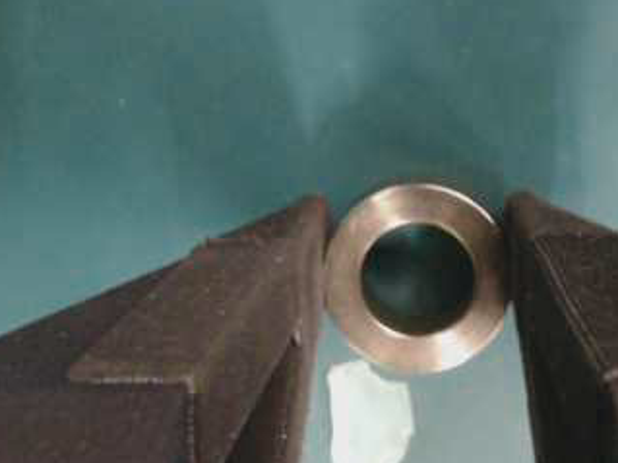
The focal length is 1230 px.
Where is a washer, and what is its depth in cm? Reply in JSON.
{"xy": [417, 277], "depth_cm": 15.2}
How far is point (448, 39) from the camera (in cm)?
14.8
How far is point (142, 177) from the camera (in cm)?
15.0
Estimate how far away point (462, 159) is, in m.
0.150
